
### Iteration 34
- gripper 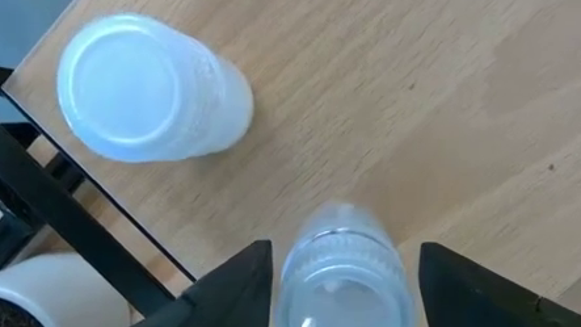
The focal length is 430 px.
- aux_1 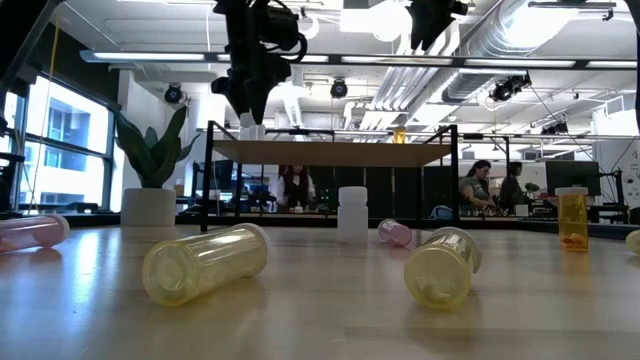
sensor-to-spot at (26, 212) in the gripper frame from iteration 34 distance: 0.298 m

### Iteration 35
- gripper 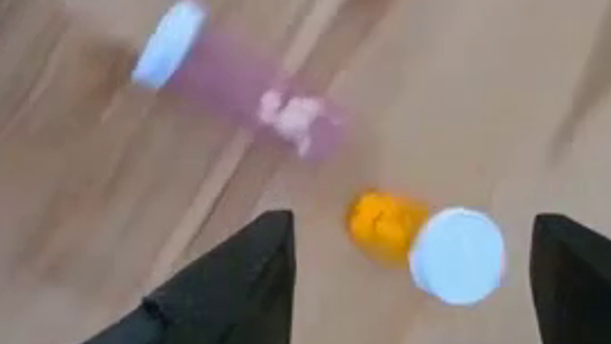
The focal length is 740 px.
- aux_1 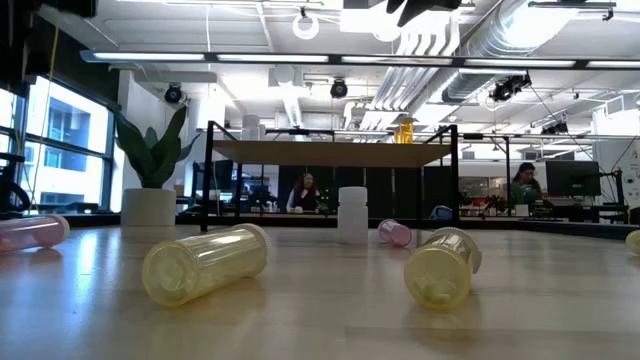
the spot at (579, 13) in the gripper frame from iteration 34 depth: 0.134 m
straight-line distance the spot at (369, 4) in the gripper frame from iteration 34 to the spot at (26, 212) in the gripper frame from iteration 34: 0.272 m

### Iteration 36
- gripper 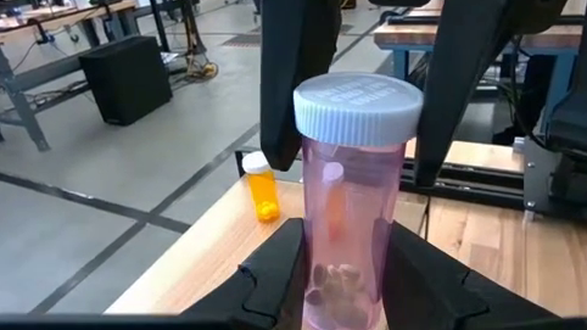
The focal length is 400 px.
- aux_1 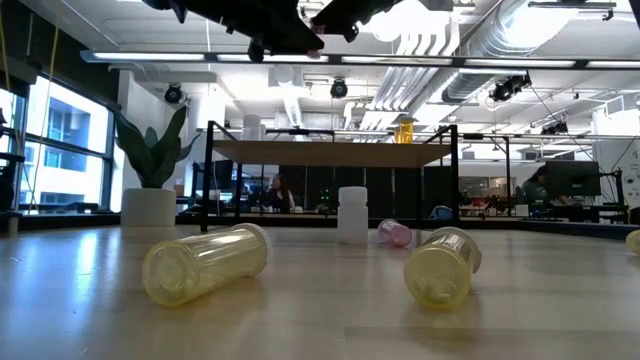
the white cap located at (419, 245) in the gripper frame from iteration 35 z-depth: 0.201 m
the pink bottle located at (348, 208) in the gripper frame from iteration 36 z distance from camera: 0.086 m
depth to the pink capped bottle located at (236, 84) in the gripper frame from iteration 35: 0.239 m
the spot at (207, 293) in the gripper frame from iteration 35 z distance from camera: 0.079 m
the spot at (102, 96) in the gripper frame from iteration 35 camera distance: 0.226 m
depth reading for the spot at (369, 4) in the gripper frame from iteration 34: 0.142 m
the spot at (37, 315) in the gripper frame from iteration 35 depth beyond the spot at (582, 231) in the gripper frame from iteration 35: 0.133 m
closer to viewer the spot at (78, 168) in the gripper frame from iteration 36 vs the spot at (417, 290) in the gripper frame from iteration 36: The spot at (417, 290) in the gripper frame from iteration 36
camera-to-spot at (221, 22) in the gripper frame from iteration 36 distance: 5.512 m
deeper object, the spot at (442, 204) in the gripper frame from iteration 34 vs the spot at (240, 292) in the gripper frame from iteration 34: The spot at (442, 204) in the gripper frame from iteration 34
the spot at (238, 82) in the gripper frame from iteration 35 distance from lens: 0.239 m
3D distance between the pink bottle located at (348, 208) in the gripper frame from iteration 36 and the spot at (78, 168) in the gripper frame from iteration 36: 2.897 m
